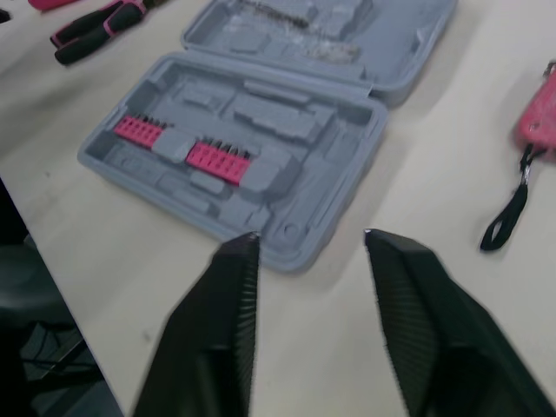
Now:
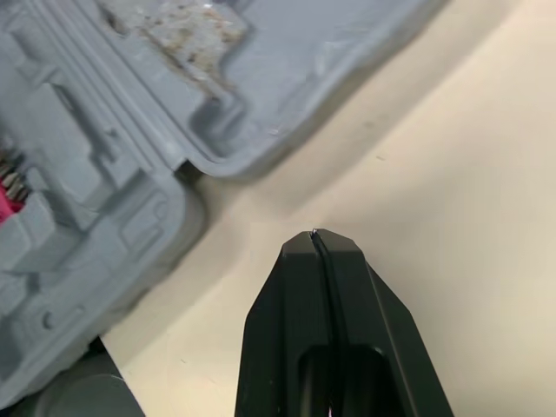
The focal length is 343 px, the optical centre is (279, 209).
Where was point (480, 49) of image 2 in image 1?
[382, 199]
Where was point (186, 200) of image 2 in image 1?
moved
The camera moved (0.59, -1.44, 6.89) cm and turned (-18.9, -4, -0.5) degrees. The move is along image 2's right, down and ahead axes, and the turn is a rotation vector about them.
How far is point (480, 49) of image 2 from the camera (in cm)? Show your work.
Same point in image 1: (382, 199)
Lens distortion: small
With the camera's turn undone = (382, 199) rotated by (18.9, 4, 0.5) degrees = (418, 80)
Disparity in x = 418 - 480 = -62 px
Pixels from centre = 418 - 279 = 139 px
Depth = (focal length × move right - pixels from centre × move ahead) / disparity = (343 × 0.59 - 139 × 6.89) / (-62) = (202.37 - 957.71) / (-62) = -755.34 / (-62) = 12.2 cm
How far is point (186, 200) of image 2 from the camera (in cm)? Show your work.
Same point in image 1: it moved, so can't triangulate
Depth ≈ 11.7 cm
